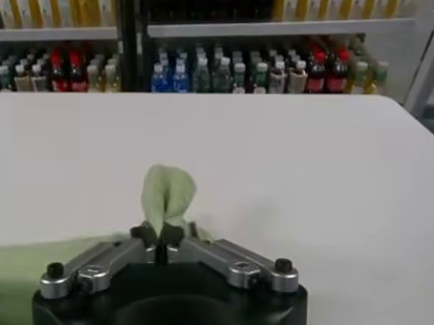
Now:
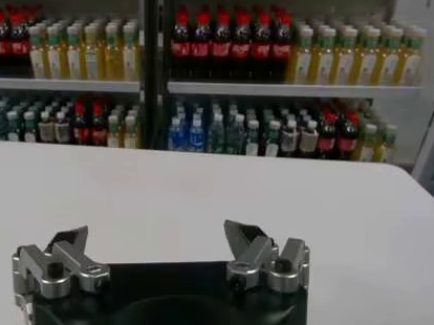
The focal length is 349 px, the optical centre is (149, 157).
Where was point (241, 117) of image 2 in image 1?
[227, 61]
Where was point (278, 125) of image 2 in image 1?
[265, 67]
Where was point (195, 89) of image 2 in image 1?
[177, 32]
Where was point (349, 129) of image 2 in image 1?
[339, 68]
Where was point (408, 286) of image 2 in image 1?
[395, 219]
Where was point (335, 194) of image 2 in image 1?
[321, 129]
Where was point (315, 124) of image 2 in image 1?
[303, 64]
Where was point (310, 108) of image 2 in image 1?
[299, 48]
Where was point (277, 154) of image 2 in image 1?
hidden
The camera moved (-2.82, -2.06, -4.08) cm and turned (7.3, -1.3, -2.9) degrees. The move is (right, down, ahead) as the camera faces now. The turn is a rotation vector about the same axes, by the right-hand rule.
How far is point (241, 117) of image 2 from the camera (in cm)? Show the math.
In image 1: (227, 61)
Lens distortion: small
Without the rotation = (227, 61) rotated by (-7.3, 1.3, 2.9) degrees = (237, 111)
Parallax in y = 111 - 117 = -6 px, too small to triangulate
Depth: about 131.8 cm
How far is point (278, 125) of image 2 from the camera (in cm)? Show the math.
In image 1: (265, 67)
Lens distortion: small
Without the rotation = (265, 67) rotated by (-7.3, 1.3, 2.9) degrees = (274, 119)
Parallax in y = 119 - 125 = -6 px, too small to triangulate
Depth: about 131.3 cm
